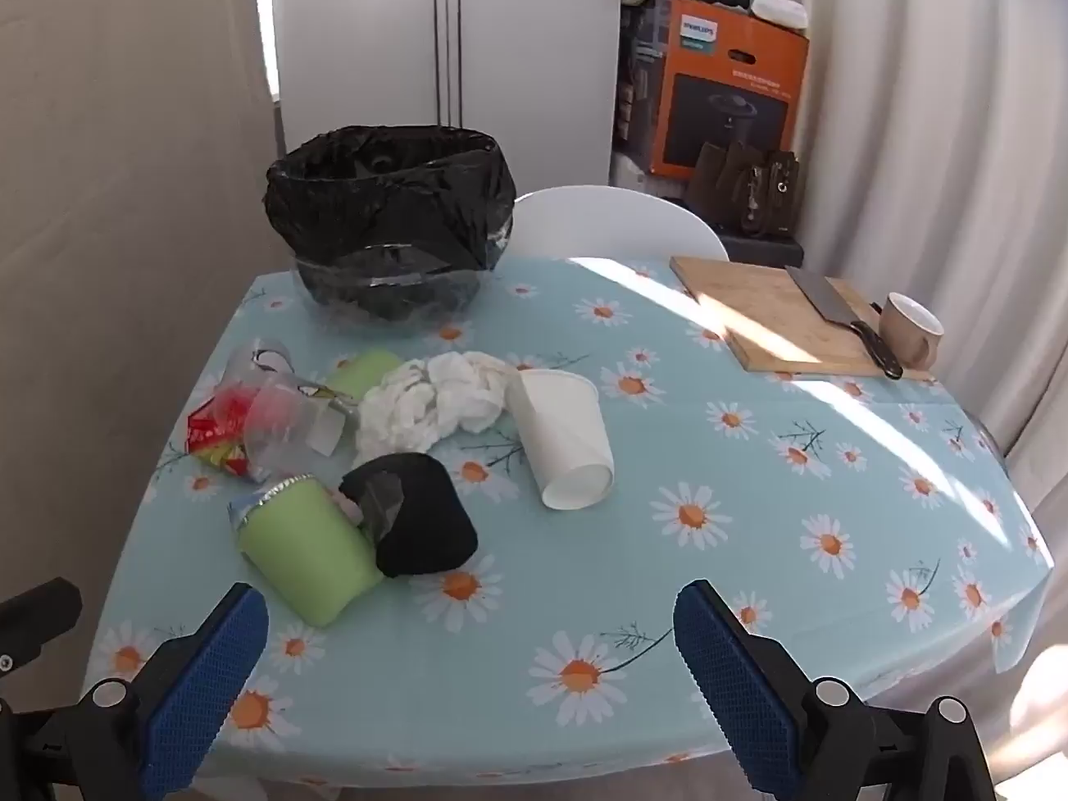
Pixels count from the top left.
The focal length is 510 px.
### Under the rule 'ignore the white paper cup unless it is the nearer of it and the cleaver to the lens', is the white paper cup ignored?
no

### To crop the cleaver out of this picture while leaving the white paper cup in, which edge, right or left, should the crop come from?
right

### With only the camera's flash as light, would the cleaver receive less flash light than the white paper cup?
yes

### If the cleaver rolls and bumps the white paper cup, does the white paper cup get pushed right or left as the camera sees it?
left

